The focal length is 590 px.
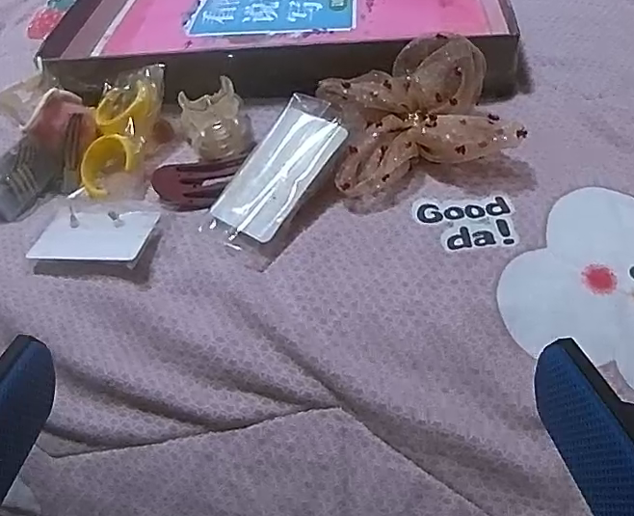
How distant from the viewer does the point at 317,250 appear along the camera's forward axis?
27.2cm

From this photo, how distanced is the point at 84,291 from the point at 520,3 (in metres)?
0.352

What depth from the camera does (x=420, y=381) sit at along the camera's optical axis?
23.3 centimetres

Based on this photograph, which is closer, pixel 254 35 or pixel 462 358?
pixel 462 358

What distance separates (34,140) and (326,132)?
6.62 inches

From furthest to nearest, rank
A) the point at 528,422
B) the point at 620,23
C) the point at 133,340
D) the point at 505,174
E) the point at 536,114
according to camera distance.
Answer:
the point at 620,23, the point at 536,114, the point at 505,174, the point at 133,340, the point at 528,422

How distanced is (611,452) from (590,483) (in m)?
0.011

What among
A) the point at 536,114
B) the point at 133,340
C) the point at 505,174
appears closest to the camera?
the point at 133,340

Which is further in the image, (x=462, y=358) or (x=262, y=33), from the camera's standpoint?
(x=262, y=33)

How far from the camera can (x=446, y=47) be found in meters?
0.294

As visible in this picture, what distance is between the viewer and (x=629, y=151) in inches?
11.17

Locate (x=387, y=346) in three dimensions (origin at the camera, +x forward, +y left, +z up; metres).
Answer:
(0.241, -0.029, -0.037)

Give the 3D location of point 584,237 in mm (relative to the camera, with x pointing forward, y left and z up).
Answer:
(255, -124, 7)

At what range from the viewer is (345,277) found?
0.261 meters

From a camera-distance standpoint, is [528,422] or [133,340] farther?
[133,340]

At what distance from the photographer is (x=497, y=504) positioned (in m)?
0.218

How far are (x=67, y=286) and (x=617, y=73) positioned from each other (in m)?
0.341

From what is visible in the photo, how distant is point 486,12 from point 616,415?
1.208ft

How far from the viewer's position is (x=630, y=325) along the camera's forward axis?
0.748ft

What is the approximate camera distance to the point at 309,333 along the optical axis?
246 millimetres

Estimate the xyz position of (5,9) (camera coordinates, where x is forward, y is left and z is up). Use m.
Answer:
(0.481, 0.305, 0.234)

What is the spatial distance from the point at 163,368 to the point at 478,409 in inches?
5.19

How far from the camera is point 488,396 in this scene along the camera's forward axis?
226 millimetres
